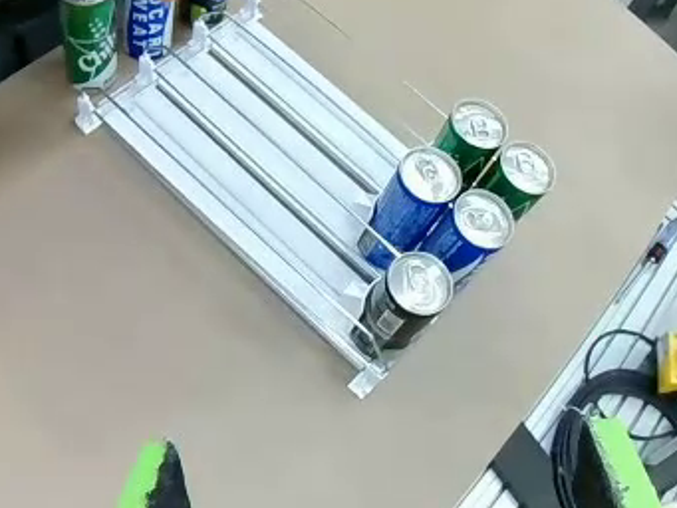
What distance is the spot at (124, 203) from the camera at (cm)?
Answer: Approx. 64.6 centimeters
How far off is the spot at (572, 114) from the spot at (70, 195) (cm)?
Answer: Approx. 57.9 centimeters
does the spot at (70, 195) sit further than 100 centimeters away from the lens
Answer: No
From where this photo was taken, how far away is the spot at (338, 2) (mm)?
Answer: Approx. 814 millimeters
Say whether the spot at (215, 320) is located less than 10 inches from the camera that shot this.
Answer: No
